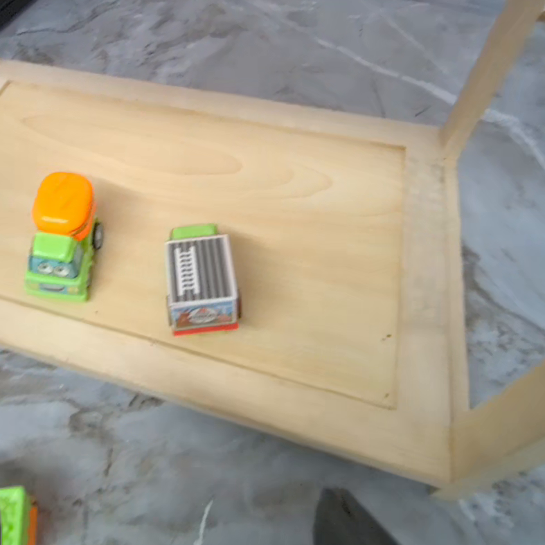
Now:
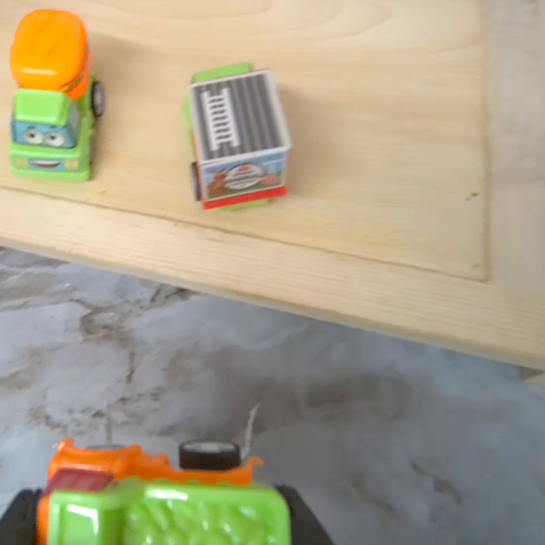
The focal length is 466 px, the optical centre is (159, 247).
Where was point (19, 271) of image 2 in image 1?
[22, 372]
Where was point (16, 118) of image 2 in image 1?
[34, 254]
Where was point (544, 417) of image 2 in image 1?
[445, 528]
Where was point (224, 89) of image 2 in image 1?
[192, 247]
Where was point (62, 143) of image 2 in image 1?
[67, 274]
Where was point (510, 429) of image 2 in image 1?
[417, 536]
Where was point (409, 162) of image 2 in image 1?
[339, 305]
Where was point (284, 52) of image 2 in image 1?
[248, 207]
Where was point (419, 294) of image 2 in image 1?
[339, 416]
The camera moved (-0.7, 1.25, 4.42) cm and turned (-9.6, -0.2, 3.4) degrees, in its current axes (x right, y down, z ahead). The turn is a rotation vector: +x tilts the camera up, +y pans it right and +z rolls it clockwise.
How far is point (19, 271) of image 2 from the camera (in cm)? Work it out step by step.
Same point in image 1: (22, 372)
Lens distortion: small, but non-square pixels can throw off triangulation
Depth by eye ≈ 18.9 cm
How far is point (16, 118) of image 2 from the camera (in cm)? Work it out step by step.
Same point in image 1: (34, 254)
Lens distortion: small, but non-square pixels can throw off triangulation
Depth by eye ≈ 15.7 cm
